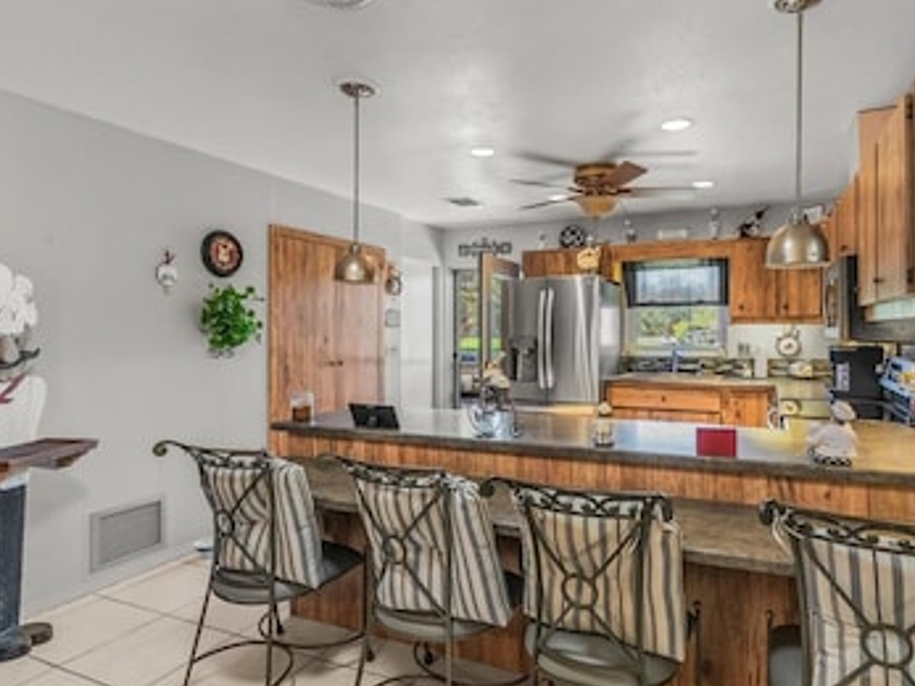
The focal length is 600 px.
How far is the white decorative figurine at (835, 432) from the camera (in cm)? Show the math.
Endpoints: (837, 399), (837, 466)
Physical size ≈ 24.0 cm
Apparent size = 466 − 399 = 67 px
Depth = focal length × physical size / apparent size = 600 × 24.0 / 67 = 214.9 cm
